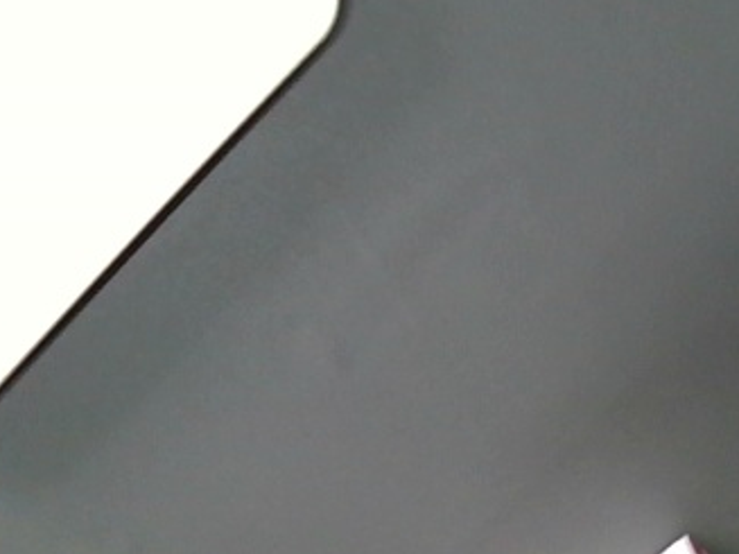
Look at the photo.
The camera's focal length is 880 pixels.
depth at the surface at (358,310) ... 536mm
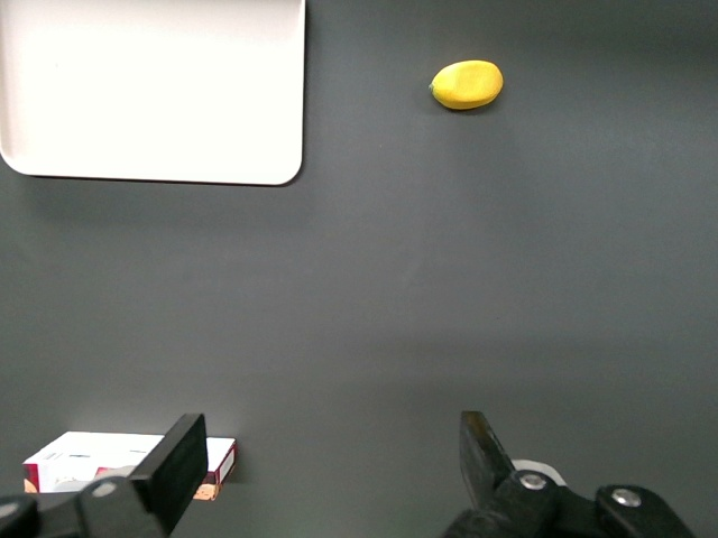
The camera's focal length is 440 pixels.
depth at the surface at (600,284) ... 599mm
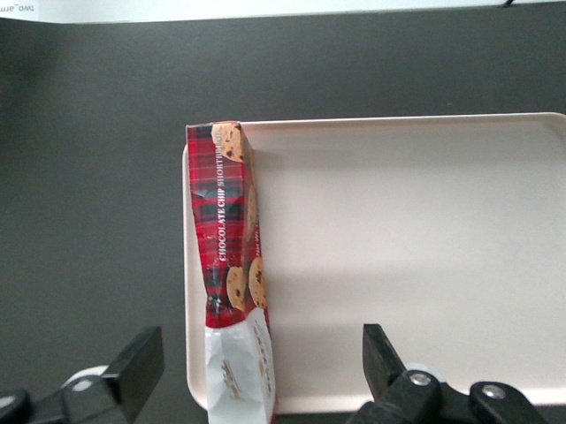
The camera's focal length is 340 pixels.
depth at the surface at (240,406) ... 252mm
